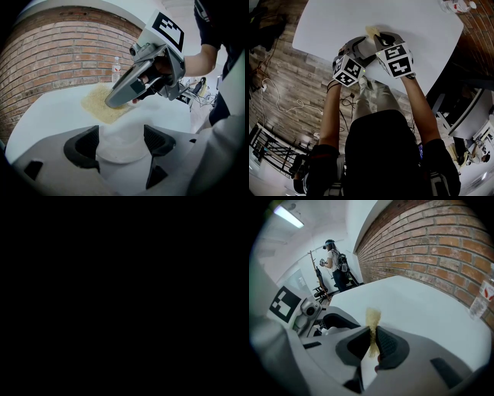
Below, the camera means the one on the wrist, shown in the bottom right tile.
distance from camera to the spot at (349, 307) (cm):
24.3
measured depth of the spot at (398, 308) (cm):
19.4
estimated depth of the spot at (348, 300) (cm):
29.3
the spot at (386, 250) to the spot at (349, 307) straight line (cm):
66.3
depth of the spot at (351, 301) (cm):
27.9
the spot at (398, 308) to the spot at (351, 301) dist (cm):
21.6
more remote of the spot at (411, 265) and the spot at (321, 278):
spot at (321, 278)
